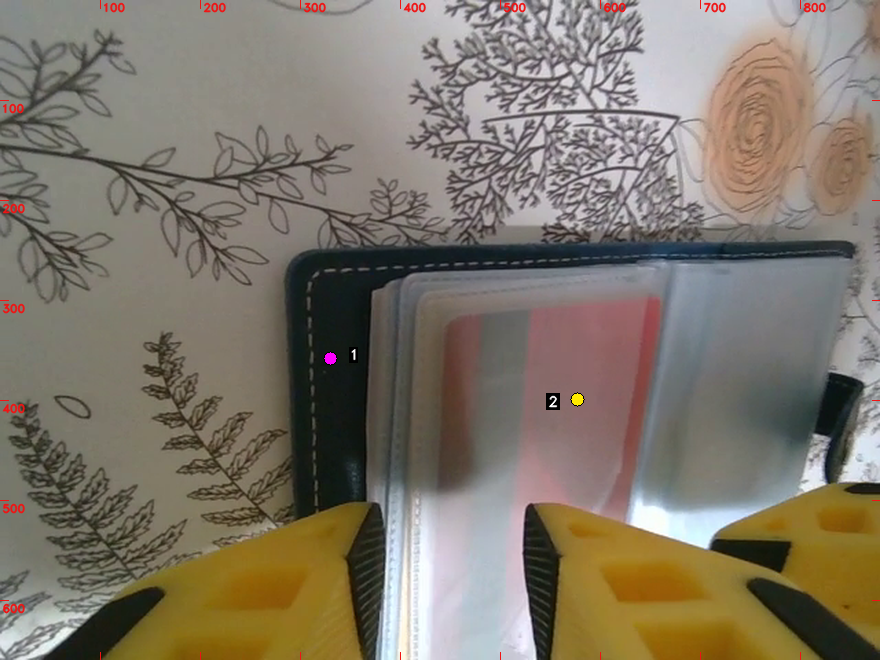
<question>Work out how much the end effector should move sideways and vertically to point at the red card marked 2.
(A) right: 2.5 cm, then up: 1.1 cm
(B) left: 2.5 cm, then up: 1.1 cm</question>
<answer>A</answer>
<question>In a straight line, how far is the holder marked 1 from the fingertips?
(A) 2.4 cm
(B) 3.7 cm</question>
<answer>B</answer>
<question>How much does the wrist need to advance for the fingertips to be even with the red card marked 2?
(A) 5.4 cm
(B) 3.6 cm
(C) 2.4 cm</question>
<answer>C</answer>
